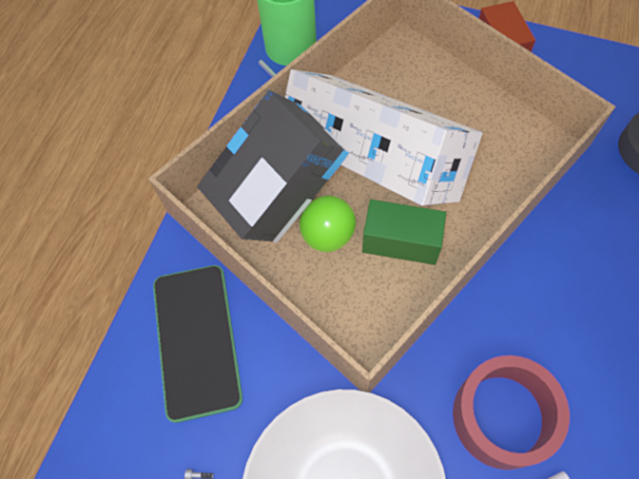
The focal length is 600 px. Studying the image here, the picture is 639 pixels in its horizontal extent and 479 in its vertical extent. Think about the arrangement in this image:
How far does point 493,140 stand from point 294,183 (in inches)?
10.86

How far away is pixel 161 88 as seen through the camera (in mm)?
1514

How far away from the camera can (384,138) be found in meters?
0.56

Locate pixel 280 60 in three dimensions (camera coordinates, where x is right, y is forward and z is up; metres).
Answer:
(-0.048, 0.757, 0.227)

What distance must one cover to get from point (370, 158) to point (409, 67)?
0.23 metres

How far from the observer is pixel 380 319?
0.61 metres

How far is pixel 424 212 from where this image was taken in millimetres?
610

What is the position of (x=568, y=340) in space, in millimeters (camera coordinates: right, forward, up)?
(255, 600, -104)

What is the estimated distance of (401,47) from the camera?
76.6cm

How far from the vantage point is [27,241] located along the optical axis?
1.35m

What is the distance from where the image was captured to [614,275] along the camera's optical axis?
0.63 metres

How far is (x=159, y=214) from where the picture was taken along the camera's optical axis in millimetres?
1364

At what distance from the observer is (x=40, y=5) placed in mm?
1648

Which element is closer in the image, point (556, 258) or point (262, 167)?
point (262, 167)

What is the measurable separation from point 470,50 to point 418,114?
8.74 inches

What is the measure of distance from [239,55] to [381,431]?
1.22m

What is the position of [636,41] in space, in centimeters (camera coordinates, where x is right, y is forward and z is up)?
(83.4, 152.8, 52.1)

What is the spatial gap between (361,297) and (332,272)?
0.140 ft

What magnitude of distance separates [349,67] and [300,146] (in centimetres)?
25.2
